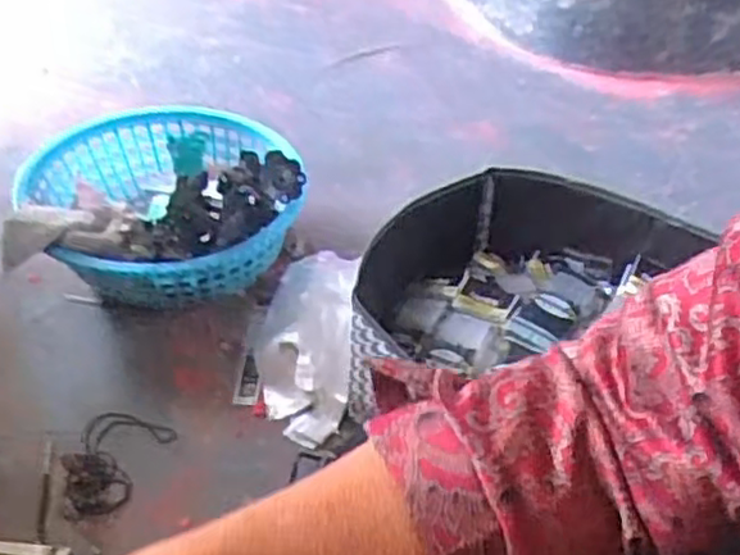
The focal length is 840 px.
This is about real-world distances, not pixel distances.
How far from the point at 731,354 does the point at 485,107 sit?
1283 millimetres

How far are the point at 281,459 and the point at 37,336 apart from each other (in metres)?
0.350

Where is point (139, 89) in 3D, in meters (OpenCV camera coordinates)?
(-0.352, -0.287, 1.488)

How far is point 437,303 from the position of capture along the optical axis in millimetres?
953

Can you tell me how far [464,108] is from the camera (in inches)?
58.33

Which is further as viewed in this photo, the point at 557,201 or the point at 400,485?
the point at 557,201

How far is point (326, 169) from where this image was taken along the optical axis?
4.261ft

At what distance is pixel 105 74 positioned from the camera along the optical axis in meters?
1.504

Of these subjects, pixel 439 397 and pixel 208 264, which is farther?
pixel 208 264

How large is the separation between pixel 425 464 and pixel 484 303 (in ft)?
2.218

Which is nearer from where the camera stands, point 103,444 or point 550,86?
point 103,444

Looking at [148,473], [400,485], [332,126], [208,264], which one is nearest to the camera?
[400,485]

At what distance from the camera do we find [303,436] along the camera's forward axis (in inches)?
36.80

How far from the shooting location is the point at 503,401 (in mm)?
301

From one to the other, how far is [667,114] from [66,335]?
1028mm

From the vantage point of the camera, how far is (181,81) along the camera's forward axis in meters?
1.506

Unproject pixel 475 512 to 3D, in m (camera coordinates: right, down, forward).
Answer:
(0.035, 0.080, 0.277)

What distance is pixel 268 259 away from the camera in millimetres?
1088

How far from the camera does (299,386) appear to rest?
37.51 inches

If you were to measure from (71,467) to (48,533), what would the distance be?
7.2 centimetres

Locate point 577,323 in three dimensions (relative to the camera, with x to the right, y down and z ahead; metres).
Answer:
(0.239, 0.052, 0.948)

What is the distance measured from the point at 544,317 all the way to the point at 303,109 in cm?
63.2

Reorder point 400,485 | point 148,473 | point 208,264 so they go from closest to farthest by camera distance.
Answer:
1. point 400,485
2. point 148,473
3. point 208,264
